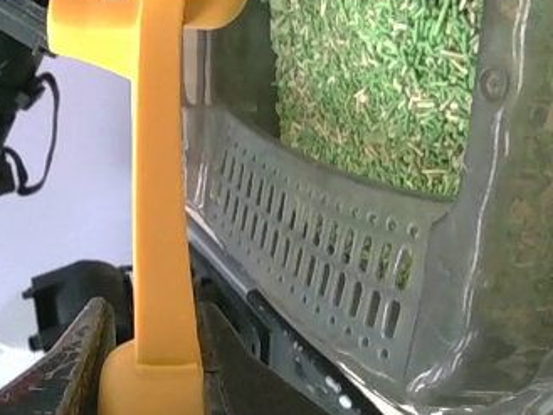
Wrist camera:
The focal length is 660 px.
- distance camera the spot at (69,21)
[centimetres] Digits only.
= 15
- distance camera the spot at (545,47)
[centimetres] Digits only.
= 14
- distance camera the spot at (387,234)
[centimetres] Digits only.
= 20
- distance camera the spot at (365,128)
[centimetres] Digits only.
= 29
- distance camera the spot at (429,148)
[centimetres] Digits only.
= 26
